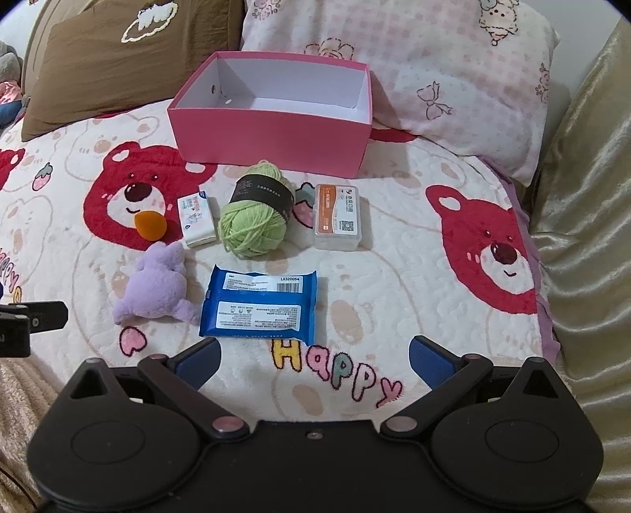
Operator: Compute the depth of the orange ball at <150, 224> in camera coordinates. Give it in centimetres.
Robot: ~33.5 centimetres.
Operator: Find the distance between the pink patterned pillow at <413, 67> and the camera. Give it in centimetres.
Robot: ~41.3 centimetres.
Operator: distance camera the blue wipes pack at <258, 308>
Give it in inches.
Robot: ~11.9 inches.
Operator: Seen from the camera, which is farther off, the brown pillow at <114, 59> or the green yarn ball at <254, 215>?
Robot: The brown pillow.
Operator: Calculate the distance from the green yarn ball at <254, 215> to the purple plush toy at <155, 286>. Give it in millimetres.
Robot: ~133 millimetres.
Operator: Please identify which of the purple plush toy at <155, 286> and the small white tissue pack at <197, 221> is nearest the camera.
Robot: The purple plush toy.
